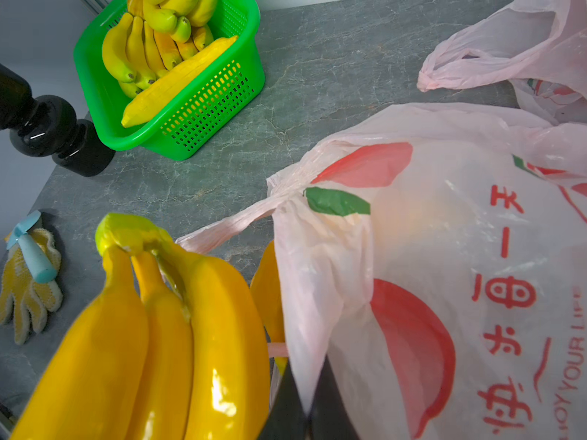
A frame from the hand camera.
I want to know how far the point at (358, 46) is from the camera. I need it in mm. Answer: Roughly 356 millimetres.
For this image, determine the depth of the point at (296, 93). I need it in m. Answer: 0.369 metres.
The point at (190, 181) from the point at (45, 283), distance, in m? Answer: They're about 0.276 metres apart.
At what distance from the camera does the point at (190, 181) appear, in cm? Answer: Depth: 39.0 centimetres.
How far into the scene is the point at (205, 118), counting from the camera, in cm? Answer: 35.8 centimetres, roughly.
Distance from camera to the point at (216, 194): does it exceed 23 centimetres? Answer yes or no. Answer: Yes.
